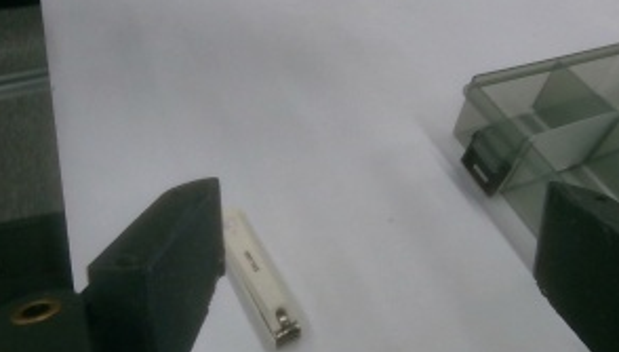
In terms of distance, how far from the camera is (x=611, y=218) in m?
0.076

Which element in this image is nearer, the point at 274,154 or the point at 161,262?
the point at 161,262

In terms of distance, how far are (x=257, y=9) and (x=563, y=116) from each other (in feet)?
0.724

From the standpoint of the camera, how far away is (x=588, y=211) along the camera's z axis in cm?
8.0

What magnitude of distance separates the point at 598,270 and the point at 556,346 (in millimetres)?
138

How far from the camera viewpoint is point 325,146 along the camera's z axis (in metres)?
0.256

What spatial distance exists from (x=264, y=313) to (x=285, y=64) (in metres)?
0.171

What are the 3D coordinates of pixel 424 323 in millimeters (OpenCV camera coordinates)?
(50, 63, 194)

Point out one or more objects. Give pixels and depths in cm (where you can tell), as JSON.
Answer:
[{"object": "clipper", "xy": [255, 275], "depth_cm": 19.6}, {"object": "box", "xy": [512, 121]}]

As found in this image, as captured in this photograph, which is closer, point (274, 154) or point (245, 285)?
point (245, 285)

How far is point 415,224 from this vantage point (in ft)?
0.741

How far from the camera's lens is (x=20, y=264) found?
1.087ft

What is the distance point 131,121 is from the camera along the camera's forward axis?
0.260 meters

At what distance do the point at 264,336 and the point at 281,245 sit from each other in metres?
0.043

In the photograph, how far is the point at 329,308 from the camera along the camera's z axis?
0.197 meters

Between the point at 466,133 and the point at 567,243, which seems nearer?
the point at 567,243

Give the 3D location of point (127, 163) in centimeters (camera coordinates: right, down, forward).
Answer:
(-9.3, -0.7, 24.1)

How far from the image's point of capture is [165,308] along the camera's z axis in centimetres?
7.1
